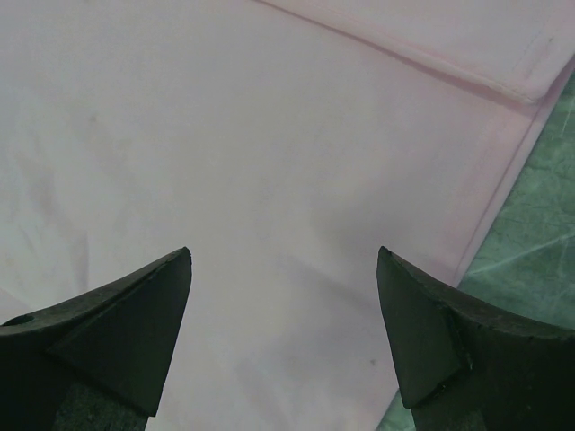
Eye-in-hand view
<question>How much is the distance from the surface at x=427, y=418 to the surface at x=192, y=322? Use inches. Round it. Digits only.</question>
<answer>7</answer>
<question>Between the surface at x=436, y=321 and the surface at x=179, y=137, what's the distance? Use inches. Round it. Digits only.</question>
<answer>8</answer>
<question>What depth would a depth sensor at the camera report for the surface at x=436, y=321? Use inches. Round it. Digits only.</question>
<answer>3</answer>
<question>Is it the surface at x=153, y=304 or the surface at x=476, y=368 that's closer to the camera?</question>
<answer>surface at x=476, y=368</answer>
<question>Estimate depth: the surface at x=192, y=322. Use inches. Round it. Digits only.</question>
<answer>10</answer>
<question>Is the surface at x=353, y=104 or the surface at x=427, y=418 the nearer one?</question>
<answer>surface at x=427, y=418</answer>
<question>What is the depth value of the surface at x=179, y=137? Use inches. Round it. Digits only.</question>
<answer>9</answer>
